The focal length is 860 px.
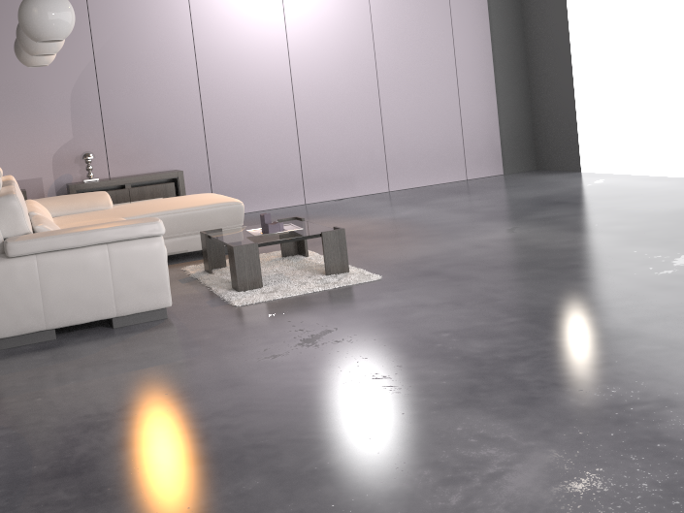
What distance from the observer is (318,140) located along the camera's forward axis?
30.3 ft

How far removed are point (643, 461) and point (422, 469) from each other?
0.59 m

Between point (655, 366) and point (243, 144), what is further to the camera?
point (243, 144)

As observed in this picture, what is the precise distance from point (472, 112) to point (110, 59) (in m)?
4.12

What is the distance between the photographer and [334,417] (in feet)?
9.60

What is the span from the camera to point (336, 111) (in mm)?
9263

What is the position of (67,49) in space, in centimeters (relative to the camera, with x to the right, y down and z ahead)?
(-266, -200, 818)

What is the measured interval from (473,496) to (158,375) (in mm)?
1737

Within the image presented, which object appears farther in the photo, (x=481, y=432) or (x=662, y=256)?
(x=662, y=256)

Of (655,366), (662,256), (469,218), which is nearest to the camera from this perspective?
(655,366)

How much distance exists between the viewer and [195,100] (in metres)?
8.69

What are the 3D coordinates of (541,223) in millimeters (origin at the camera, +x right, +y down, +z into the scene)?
(1477, -246, 6353)

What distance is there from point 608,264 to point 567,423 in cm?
228

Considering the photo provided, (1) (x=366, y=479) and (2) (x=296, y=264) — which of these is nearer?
(1) (x=366, y=479)

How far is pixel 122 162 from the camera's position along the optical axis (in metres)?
8.51

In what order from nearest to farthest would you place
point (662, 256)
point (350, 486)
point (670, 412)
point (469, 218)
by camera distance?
point (350, 486) → point (670, 412) → point (662, 256) → point (469, 218)

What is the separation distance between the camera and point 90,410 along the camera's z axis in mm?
3271

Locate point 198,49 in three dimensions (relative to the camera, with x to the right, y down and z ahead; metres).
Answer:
(-1.47, -2.11, 8.63)

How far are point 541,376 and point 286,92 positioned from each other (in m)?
6.45

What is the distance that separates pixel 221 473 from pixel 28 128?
6.44 m

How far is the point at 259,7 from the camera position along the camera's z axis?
8.81 m

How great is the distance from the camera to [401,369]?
334cm

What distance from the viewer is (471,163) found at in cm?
995
